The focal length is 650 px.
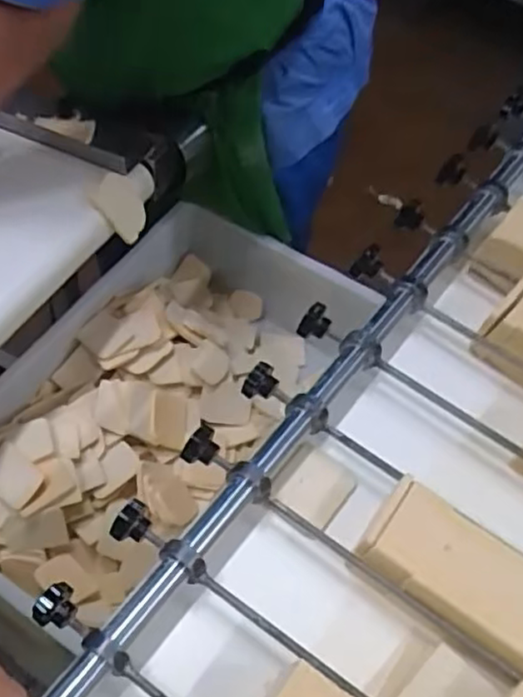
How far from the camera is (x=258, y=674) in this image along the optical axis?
1.578 ft

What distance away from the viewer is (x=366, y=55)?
0.947 metres

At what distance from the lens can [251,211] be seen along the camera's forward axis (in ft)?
3.198

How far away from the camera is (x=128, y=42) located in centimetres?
84.3

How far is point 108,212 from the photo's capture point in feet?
2.548

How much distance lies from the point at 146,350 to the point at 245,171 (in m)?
0.260

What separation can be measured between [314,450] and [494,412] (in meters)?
0.185

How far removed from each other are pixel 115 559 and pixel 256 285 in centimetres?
49.0

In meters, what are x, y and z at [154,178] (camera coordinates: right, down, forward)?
(-0.143, -0.199, 0.845)

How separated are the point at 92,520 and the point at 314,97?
58.7 cm

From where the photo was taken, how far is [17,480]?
2.303 feet

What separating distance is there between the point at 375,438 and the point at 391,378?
0.065m

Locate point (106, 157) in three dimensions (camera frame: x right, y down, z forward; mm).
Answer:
(-197, -220, 818)

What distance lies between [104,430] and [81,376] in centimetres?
10.9

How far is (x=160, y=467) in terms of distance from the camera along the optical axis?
0.814 metres

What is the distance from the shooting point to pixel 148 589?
17.98 inches

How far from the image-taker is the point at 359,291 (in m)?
1.006

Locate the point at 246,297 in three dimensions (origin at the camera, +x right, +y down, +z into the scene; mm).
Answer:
(-40, -71, 1135)
